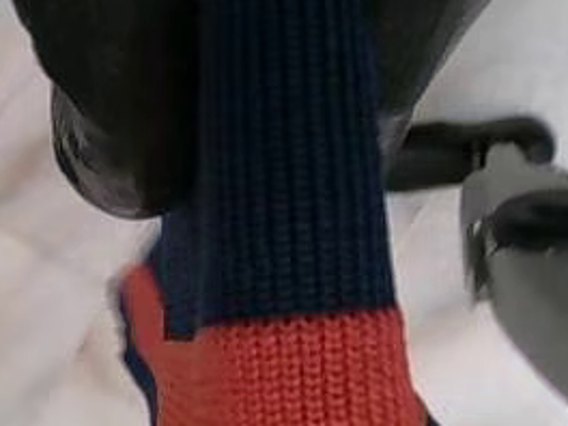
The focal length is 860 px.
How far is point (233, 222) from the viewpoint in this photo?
60 mm

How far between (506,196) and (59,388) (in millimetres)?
609

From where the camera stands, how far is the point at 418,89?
7.8 centimetres

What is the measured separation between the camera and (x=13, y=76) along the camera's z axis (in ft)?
2.768

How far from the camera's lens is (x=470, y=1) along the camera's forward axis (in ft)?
0.233

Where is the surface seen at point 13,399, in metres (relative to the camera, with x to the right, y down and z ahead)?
(-0.307, 0.211, 0.955)

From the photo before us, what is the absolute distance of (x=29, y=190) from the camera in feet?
2.889

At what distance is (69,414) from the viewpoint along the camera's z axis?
3.162ft

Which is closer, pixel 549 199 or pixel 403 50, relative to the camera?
pixel 403 50

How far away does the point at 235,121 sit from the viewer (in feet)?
0.197

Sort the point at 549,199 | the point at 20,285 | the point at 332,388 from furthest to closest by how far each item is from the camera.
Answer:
1. the point at 20,285
2. the point at 549,199
3. the point at 332,388

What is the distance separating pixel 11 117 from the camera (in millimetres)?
856

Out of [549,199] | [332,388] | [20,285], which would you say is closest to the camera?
[332,388]

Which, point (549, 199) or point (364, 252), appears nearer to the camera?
point (364, 252)

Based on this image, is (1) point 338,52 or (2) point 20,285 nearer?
(1) point 338,52

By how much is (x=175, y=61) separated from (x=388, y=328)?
0.085 ft

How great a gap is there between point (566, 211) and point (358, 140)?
455 millimetres

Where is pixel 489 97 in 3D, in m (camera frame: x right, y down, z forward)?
(0.193, -0.110, 0.849)

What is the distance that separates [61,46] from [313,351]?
0.031m

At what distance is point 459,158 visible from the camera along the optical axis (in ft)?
2.671

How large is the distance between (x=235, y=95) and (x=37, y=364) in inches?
37.04

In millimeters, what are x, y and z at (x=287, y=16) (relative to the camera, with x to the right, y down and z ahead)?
(0, -13, 58)

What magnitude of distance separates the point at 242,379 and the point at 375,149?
0.018m
